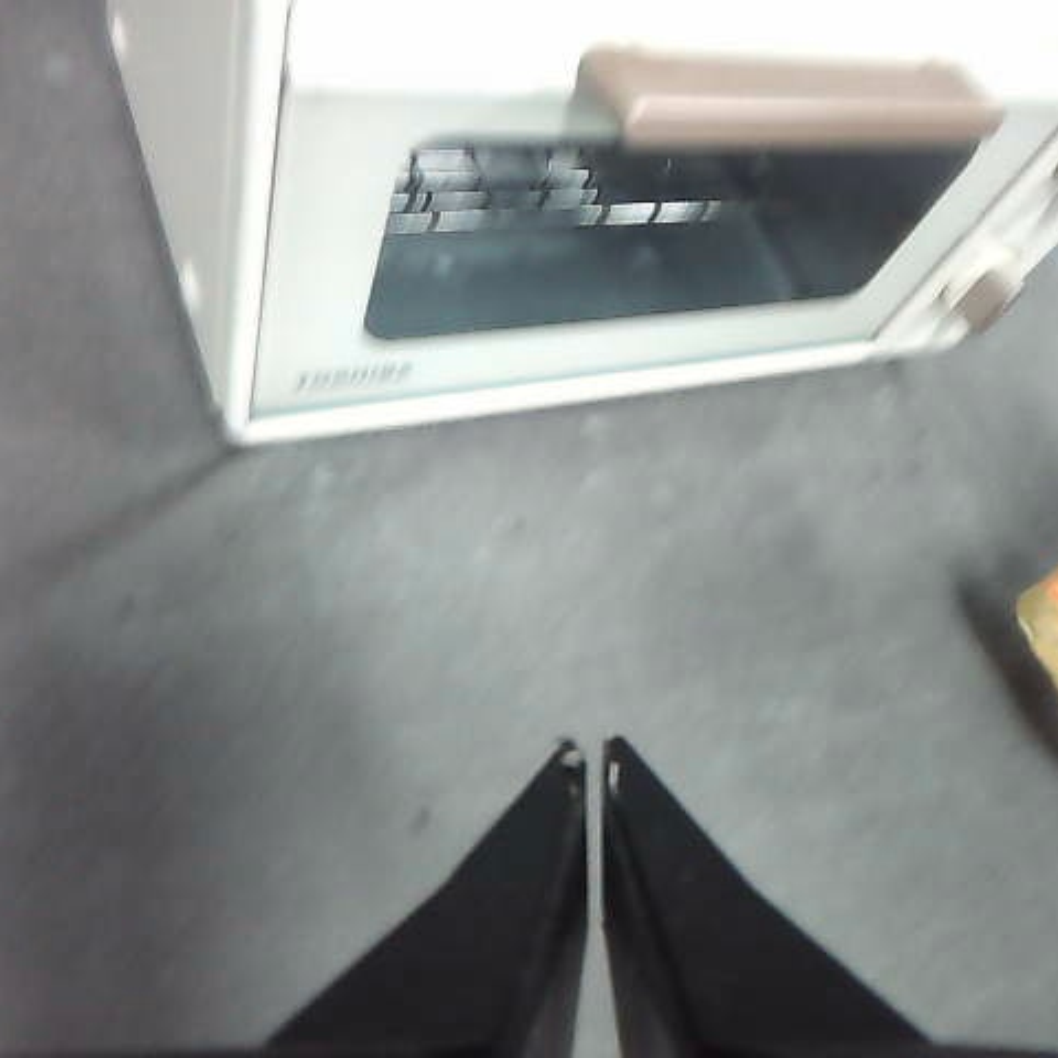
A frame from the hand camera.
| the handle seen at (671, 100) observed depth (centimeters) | 25 |
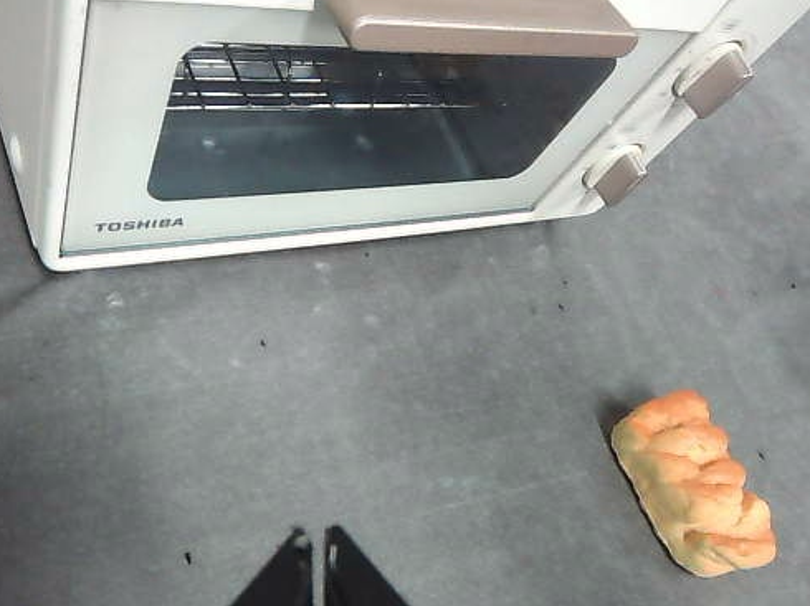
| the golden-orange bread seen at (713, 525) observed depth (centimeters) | 40 |
